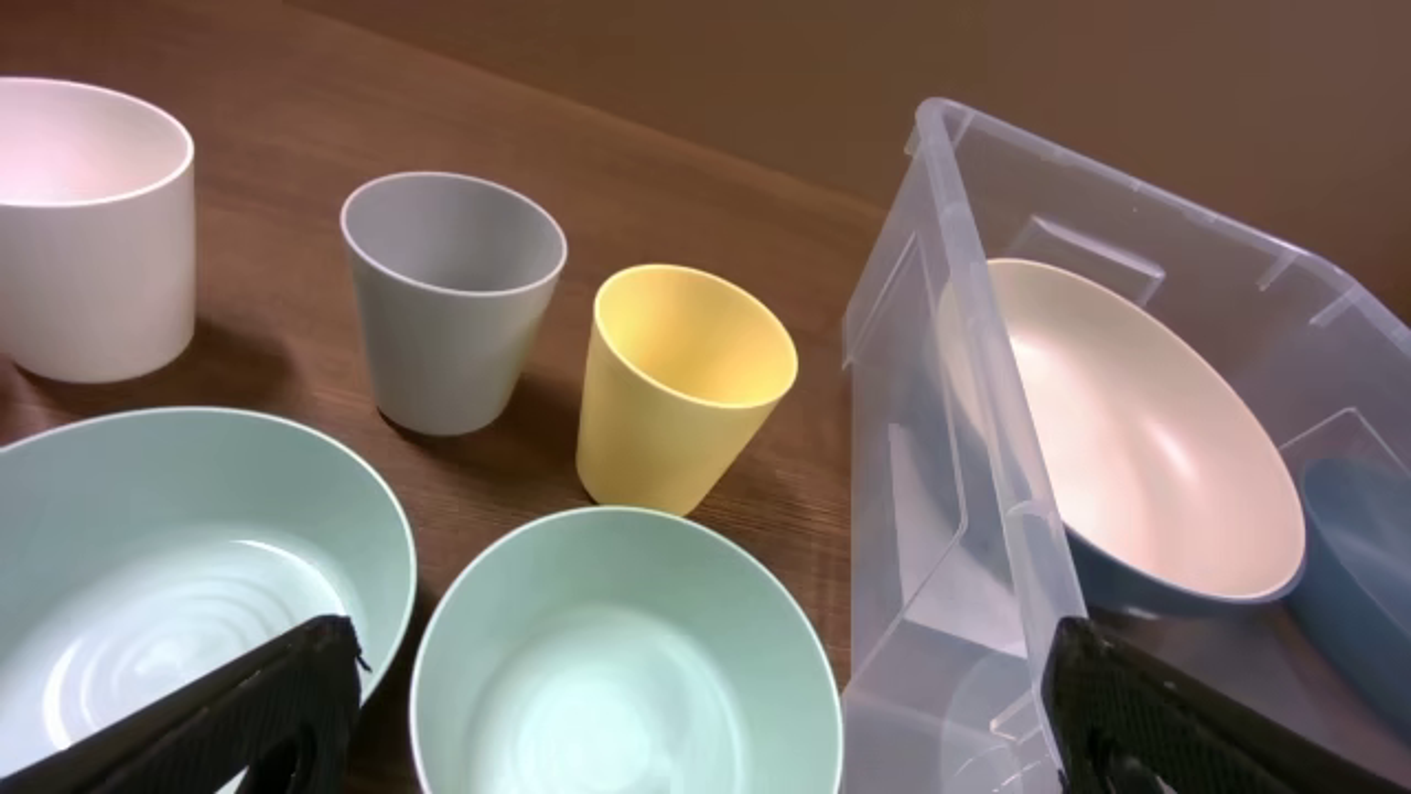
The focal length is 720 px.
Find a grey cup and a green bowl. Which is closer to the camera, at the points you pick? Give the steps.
Grey cup: pixel (457, 250), depth ≈ 29.5 cm
Green bowl: pixel (625, 676), depth ≈ 24.3 cm
Compare the depths: 24.3 < 29.5
Closer to the camera: green bowl
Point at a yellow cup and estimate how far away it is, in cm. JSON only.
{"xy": [693, 360], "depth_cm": 30.2}
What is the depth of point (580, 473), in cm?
29.5
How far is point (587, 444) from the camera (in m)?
0.276
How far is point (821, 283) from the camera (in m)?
0.483
